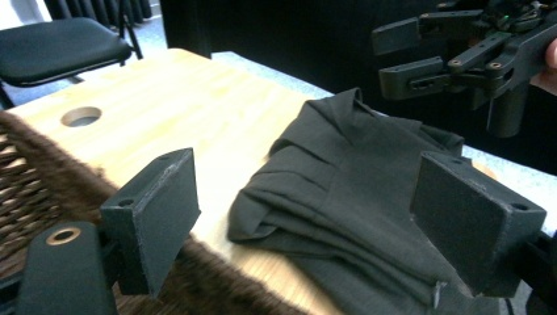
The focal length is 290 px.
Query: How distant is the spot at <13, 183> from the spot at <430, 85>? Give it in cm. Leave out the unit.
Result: 32.2
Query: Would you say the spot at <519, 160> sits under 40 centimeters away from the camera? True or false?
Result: False
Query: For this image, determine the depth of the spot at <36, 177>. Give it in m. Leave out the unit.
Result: 0.232
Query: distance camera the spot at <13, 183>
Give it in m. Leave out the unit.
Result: 0.221
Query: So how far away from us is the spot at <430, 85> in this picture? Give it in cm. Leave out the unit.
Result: 19.9
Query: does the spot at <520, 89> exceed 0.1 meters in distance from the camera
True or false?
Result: True
